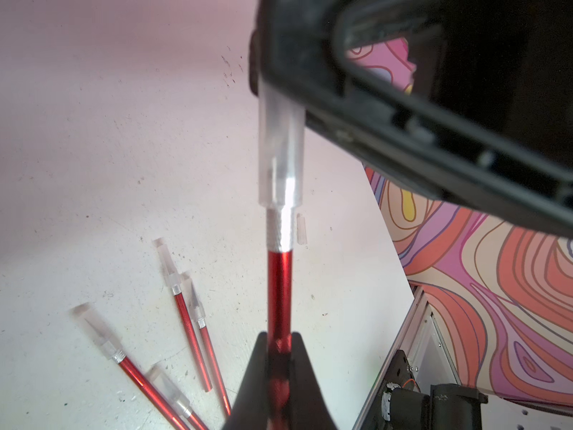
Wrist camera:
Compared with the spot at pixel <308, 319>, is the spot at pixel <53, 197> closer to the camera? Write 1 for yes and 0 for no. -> 1
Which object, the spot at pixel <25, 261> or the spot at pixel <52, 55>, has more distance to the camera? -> spot at pixel <52, 55>
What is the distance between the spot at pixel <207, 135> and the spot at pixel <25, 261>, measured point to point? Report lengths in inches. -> 8.2
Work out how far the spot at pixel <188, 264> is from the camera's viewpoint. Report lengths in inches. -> 9.9
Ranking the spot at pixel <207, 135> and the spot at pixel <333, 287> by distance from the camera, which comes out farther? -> spot at pixel <333, 287>
